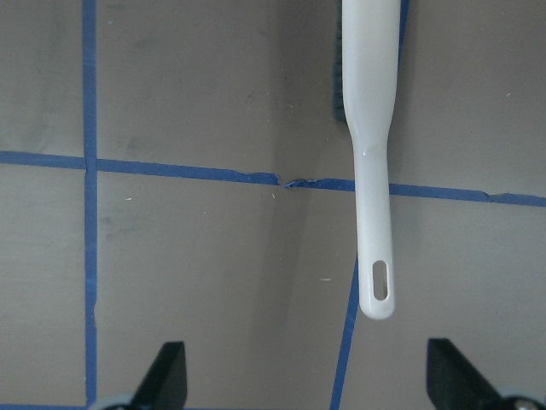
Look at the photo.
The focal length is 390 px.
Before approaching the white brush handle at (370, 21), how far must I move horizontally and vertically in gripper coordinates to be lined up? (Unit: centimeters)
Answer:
right: 5.1 centimeters; up: 17.0 centimeters
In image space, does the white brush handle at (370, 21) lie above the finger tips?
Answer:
yes
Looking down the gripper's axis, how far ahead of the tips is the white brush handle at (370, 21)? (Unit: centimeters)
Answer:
about 11.6 centimeters
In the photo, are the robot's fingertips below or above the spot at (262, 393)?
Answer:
above
